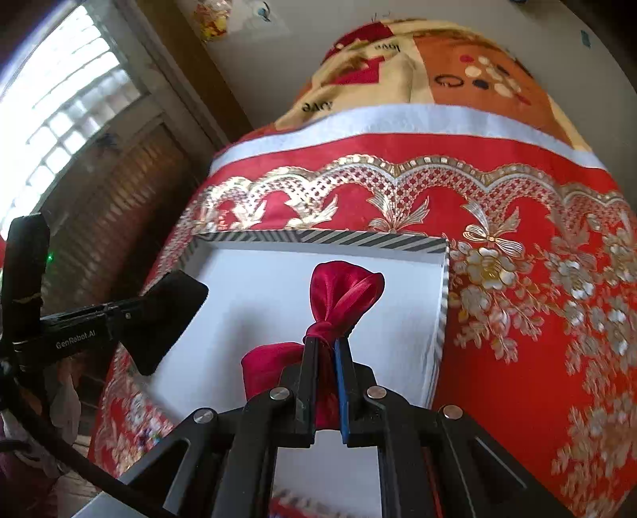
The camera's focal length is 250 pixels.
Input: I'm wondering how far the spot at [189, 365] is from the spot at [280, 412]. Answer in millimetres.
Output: 229
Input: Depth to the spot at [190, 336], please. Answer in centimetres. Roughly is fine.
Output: 27
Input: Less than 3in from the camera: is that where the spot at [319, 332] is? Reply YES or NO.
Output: NO
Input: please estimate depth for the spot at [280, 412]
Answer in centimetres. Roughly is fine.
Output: 7
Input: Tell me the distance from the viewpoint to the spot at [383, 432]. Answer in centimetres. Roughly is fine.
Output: 6
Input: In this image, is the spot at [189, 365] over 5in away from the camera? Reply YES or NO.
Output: YES
